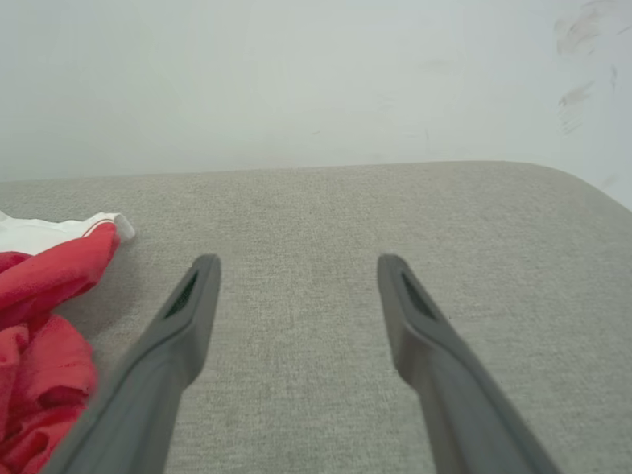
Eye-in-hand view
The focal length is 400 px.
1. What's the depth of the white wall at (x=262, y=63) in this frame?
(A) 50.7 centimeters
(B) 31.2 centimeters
(A)
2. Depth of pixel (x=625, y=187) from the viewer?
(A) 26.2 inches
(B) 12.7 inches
(A)
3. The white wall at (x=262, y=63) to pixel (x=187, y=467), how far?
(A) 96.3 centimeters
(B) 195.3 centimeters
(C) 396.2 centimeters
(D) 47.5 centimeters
(D)
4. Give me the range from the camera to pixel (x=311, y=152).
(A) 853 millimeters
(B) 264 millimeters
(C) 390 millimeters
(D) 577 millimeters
(D)
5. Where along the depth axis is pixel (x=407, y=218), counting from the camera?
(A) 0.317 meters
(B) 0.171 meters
(A)
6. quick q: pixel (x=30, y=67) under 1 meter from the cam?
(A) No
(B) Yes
(B)
